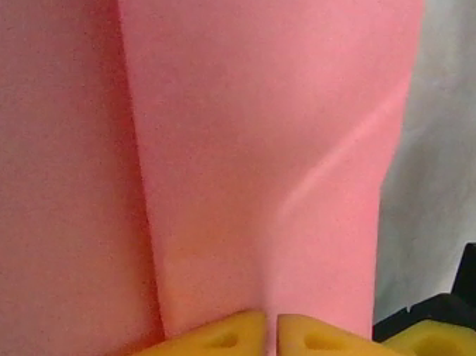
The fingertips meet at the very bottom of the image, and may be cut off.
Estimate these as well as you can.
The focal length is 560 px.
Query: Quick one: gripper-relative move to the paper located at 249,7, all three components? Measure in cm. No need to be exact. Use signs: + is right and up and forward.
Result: (+0, +5, +1)
